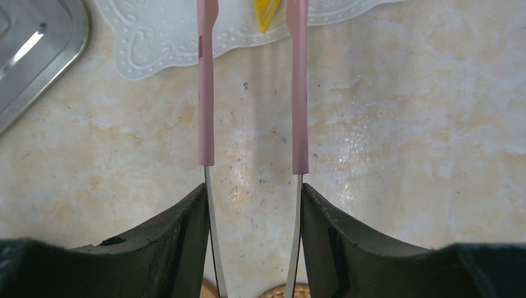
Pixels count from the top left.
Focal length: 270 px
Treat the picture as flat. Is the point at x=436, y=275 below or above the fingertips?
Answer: below
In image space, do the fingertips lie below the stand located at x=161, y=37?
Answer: yes
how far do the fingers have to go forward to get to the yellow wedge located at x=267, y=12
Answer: roughly 12.1 centimetres
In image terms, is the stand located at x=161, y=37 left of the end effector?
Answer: yes
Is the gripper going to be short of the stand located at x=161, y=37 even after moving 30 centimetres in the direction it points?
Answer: no
